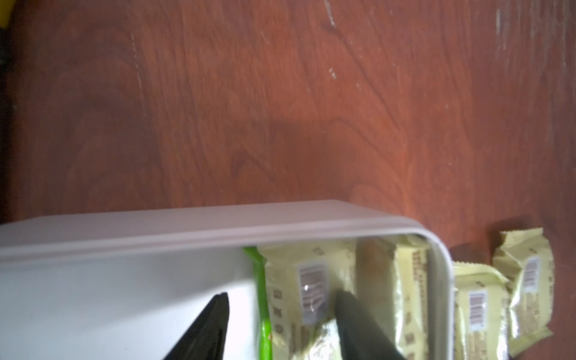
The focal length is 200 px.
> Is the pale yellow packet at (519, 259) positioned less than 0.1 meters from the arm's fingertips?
no
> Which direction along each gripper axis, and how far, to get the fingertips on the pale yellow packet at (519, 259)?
right: 0.168 meters; down: 0.022 meters; forward: 0.043 meters
